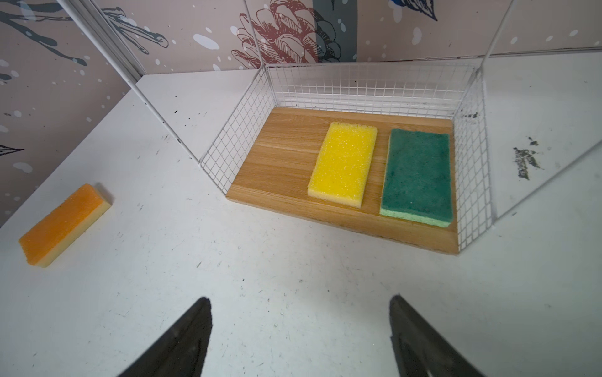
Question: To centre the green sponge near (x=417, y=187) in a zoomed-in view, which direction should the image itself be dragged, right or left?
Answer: left

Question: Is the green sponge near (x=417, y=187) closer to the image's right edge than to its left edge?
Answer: yes

